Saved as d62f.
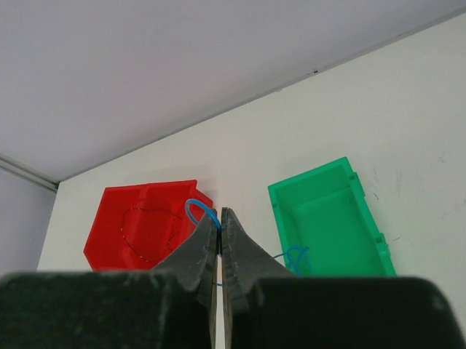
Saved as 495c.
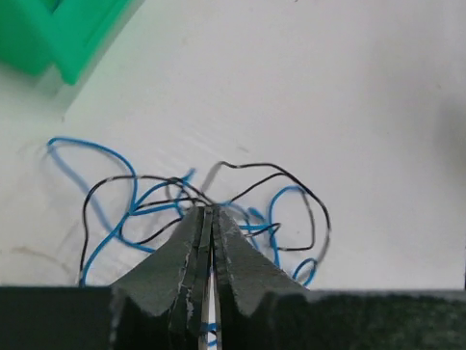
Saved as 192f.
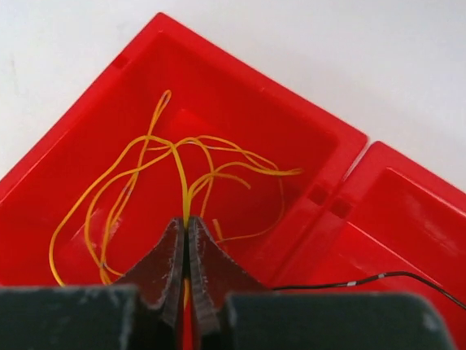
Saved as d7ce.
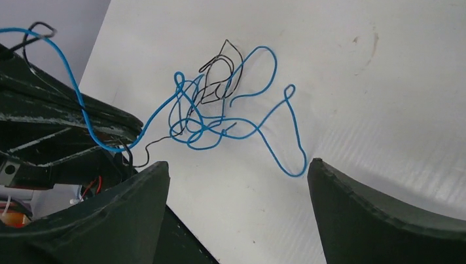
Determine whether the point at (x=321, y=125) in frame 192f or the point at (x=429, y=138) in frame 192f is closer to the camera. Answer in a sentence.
Between the point at (x=321, y=125) in frame 192f and the point at (x=429, y=138) in frame 192f, the one that comes first in depth is the point at (x=321, y=125) in frame 192f.
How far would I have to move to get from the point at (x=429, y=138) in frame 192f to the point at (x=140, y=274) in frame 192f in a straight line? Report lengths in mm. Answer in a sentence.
Going straight from the point at (x=429, y=138) in frame 192f to the point at (x=140, y=274) in frame 192f covers 217 mm.
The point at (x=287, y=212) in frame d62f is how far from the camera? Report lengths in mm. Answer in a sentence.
The camera sees the point at (x=287, y=212) in frame d62f at a depth of 484 mm.
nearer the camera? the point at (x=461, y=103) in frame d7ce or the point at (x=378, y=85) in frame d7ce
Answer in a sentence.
Between the point at (x=378, y=85) in frame d7ce and the point at (x=461, y=103) in frame d7ce, the nearer to the camera turns out to be the point at (x=461, y=103) in frame d7ce.
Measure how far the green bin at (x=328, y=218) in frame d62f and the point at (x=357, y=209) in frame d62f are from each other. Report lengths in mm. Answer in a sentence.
The straight-line distance between the green bin at (x=328, y=218) in frame d62f and the point at (x=357, y=209) in frame d62f is 44 mm.
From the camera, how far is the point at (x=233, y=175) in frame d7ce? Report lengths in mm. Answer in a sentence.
The distance between the lens and the point at (x=233, y=175) in frame d7ce is 281 mm.
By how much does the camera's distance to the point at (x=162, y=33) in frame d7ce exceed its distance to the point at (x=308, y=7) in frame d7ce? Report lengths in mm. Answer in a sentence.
The camera's distance to the point at (x=162, y=33) in frame d7ce is greater than its distance to the point at (x=308, y=7) in frame d7ce by 174 mm.
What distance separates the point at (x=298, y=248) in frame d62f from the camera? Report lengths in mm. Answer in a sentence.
The depth of the point at (x=298, y=248) in frame d62f is 458 mm.
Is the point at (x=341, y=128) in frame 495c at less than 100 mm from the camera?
no
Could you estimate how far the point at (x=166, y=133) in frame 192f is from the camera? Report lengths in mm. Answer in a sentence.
The distance between the lens and the point at (x=166, y=133) in frame 192f is 227 mm.
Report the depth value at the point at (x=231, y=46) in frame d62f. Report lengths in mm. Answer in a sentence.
The range from the camera to the point at (x=231, y=46) in frame d62f is 595 mm.
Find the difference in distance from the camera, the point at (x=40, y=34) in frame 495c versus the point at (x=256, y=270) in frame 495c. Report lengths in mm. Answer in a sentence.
Along the optical axis, the point at (x=40, y=34) in frame 495c lies beyond the point at (x=256, y=270) in frame 495c by 82 mm.
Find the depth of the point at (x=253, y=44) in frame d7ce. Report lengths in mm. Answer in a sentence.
The z-distance from the camera to the point at (x=253, y=44) in frame d7ce is 299 mm.
